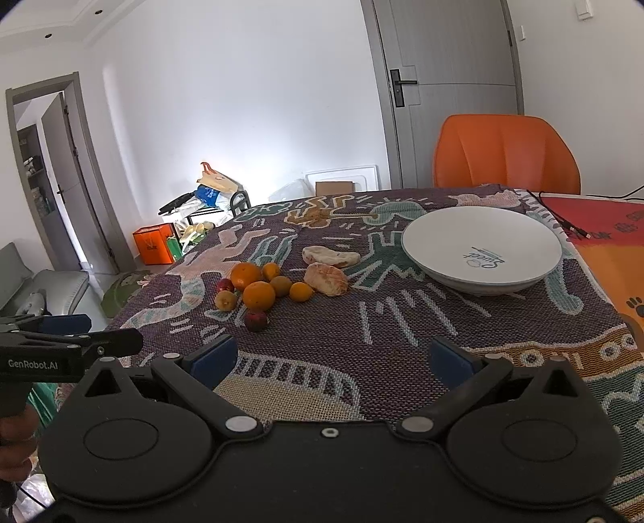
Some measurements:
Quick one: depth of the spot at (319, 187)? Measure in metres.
The spot at (319, 187) sits about 1.878 metres away.

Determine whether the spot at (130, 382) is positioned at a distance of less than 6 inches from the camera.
Yep

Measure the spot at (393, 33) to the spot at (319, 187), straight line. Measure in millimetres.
Just about 1087 millimetres.

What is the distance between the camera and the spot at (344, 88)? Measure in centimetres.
156.1 centimetres, roughly.

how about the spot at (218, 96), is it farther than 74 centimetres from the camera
Yep

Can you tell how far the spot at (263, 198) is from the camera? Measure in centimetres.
Roughly 205.5 centimetres from the viewpoint.

